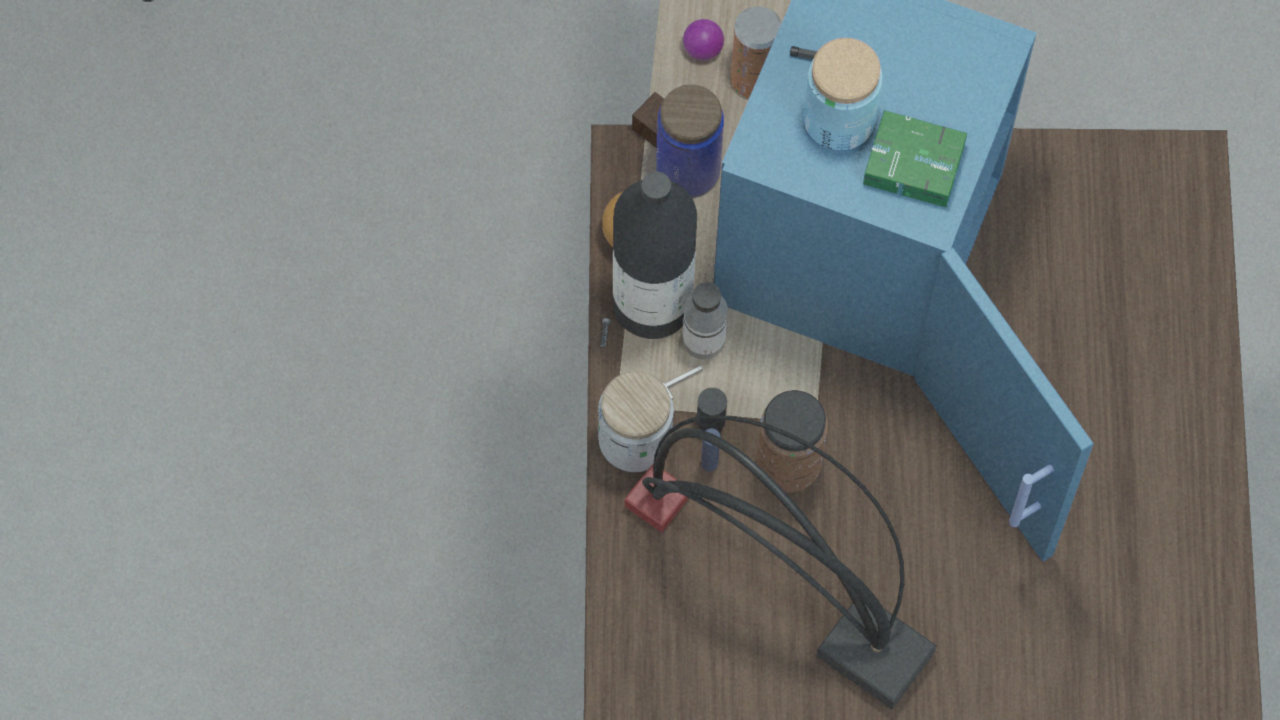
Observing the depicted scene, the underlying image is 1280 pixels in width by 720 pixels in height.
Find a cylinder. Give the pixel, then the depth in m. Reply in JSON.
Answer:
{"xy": [710, 453], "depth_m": 3.833}

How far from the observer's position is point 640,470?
12.705 ft

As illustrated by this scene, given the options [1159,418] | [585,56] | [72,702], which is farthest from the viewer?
[585,56]

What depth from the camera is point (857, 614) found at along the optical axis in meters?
3.793

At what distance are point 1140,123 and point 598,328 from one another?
4.545 ft

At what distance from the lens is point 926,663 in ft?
12.472

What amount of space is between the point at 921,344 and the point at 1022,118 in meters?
1.296

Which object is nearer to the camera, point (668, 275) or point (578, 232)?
point (668, 275)

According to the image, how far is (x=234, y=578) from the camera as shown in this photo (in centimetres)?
480.8

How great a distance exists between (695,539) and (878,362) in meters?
0.287

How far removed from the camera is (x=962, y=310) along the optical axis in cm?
363.8

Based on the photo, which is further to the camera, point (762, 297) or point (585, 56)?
point (585, 56)

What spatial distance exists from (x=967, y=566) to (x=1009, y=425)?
217mm

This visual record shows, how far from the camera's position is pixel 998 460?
12.457 feet

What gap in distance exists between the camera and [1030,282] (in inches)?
156.34

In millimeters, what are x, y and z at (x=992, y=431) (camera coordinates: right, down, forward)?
(369, 75, 3762)

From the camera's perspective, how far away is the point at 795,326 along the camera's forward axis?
12.890ft

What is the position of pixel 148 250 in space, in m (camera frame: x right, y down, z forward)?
(-0.683, -0.152, 4.984)
